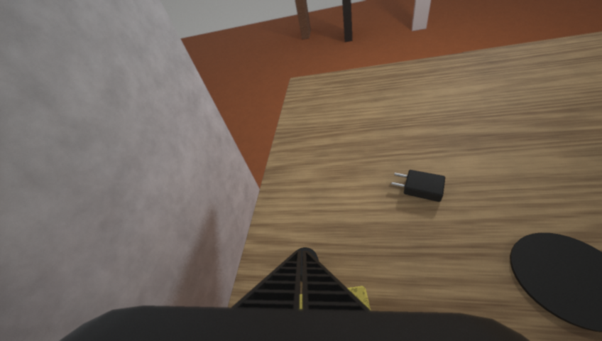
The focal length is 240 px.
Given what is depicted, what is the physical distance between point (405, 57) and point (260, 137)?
64.26 inches

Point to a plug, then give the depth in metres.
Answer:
(423,185), 0.320 metres

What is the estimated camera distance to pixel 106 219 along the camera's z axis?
1.340ft

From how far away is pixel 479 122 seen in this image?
400 mm

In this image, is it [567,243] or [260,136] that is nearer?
[567,243]

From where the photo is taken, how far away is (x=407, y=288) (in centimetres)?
25.6

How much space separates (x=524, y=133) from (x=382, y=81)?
0.937ft

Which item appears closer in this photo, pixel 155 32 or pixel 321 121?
pixel 321 121

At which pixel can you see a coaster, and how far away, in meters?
(561, 277), 0.233 meters

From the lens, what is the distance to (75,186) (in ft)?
1.203

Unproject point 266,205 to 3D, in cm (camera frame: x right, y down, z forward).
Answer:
(-5.4, 5.5, 37.1)

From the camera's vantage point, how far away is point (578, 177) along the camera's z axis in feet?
0.988

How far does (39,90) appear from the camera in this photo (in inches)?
13.00

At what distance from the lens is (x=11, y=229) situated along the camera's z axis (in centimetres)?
29.6

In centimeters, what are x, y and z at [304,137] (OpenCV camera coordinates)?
(0.6, -6.6, 46.7)

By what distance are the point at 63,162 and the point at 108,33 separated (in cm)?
25.1

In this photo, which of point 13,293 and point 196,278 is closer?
point 13,293

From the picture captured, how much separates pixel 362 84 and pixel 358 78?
0.034 meters

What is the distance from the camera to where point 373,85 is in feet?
1.791
